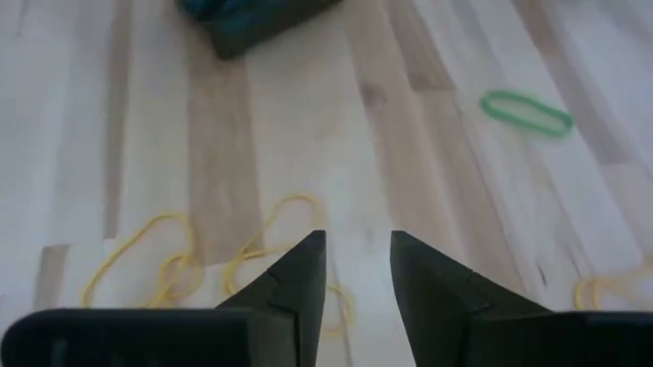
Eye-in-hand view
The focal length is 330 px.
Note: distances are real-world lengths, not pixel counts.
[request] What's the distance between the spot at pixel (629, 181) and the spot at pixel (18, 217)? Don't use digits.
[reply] seventeen inches
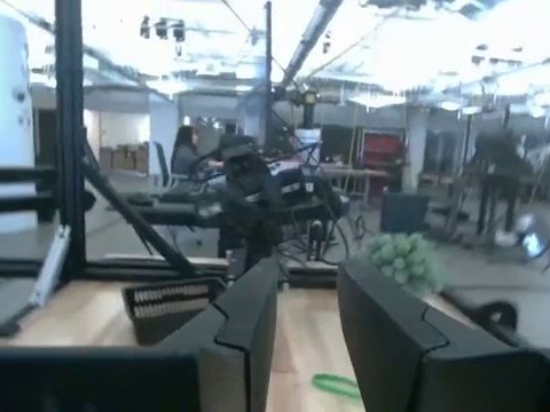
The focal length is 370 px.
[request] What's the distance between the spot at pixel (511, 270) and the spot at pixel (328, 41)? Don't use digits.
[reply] one hundred twenty inches
